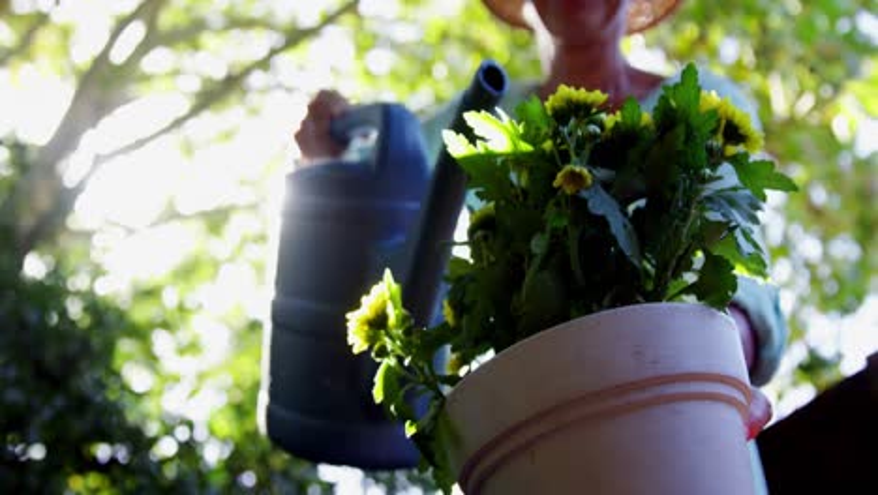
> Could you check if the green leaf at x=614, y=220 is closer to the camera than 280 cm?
yes
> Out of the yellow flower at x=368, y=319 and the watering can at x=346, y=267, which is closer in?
the yellow flower
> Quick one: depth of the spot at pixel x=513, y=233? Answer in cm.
approx. 148.5 cm
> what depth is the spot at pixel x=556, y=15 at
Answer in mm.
approx. 1842 mm
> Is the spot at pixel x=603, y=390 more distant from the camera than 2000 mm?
no
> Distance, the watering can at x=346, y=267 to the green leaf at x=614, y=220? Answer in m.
approx. 0.508 m
